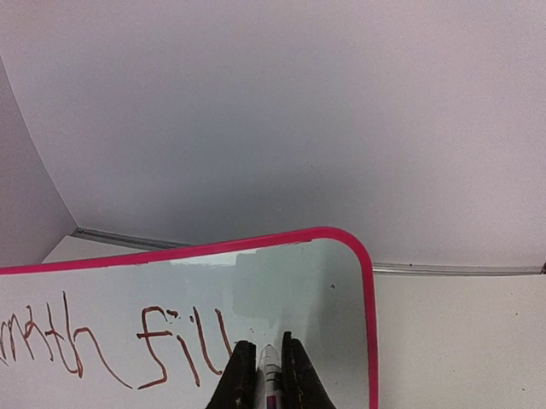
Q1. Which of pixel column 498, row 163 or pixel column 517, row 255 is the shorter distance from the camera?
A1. pixel column 498, row 163

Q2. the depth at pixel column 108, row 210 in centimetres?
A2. 63.8

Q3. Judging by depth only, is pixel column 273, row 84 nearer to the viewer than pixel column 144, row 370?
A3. No

